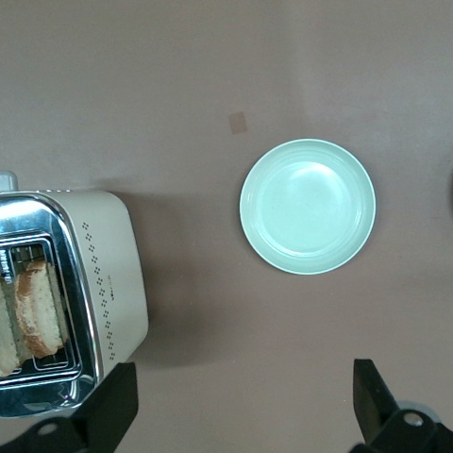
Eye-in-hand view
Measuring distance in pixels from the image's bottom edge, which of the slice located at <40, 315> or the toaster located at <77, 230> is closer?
The slice

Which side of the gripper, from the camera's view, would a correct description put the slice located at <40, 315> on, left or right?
Left

